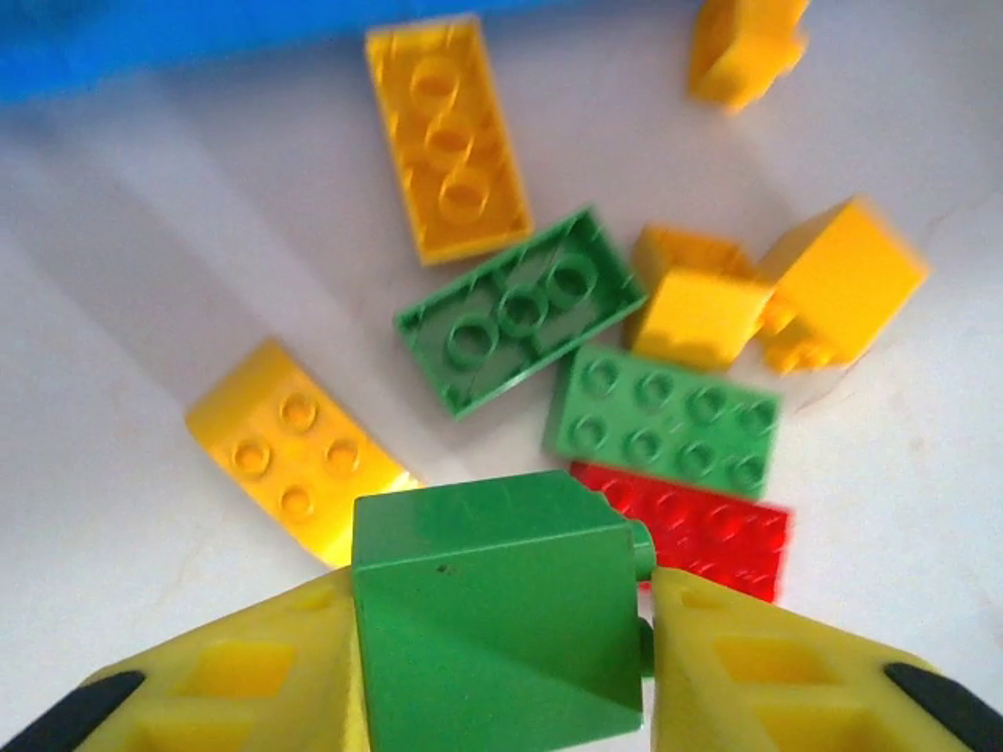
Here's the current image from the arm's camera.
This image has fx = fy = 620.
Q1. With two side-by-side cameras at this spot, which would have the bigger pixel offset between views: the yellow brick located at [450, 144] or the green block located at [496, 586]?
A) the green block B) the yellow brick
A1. A)

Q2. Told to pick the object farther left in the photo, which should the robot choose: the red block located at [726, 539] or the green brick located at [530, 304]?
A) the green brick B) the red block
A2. A)

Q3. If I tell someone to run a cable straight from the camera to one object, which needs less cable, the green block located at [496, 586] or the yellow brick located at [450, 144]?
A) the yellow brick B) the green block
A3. B)

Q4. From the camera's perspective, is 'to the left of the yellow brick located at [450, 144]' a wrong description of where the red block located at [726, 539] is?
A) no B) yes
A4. B)

